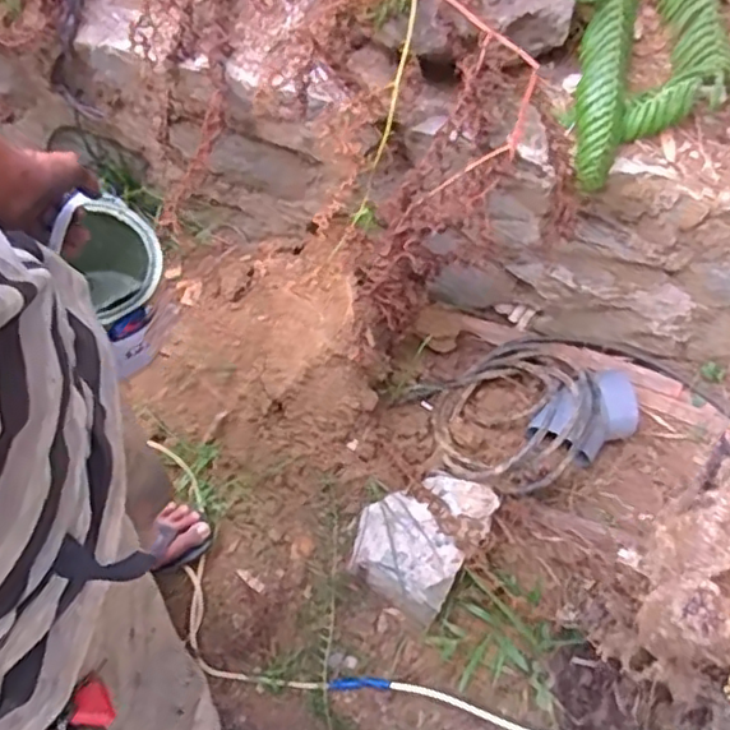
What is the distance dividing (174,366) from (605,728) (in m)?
0.905

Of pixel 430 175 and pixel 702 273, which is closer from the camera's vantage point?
pixel 430 175

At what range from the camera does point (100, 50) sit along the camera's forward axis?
1159 millimetres

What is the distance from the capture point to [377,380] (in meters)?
1.364

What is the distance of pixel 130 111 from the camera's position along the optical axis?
50.06 inches

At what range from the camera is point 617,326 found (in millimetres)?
1357

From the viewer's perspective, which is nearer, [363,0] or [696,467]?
[363,0]

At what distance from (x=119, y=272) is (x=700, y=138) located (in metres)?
0.830

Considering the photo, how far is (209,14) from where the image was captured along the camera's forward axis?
114.9 centimetres

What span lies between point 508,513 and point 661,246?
1.561 feet

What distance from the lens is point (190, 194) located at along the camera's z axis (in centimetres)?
140.4

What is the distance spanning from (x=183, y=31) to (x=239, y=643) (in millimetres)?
955

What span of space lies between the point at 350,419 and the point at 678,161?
2.081 ft

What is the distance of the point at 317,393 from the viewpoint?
127.9 cm

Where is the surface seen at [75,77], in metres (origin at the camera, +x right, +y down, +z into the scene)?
(-0.466, -0.464, 1.238)

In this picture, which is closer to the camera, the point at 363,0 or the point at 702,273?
the point at 363,0

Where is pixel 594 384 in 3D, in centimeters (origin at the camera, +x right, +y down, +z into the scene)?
(39.3, 3.4, 131.9)

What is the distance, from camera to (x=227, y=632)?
1250 millimetres

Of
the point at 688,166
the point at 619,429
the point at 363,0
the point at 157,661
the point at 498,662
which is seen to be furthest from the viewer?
the point at 619,429

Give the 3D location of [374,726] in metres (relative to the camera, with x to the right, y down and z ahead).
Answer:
(0.015, 0.560, 1.197)

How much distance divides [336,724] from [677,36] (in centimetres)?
115.0

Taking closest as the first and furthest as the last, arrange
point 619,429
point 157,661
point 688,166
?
point 157,661 → point 688,166 → point 619,429

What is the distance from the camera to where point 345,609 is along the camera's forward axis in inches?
49.05
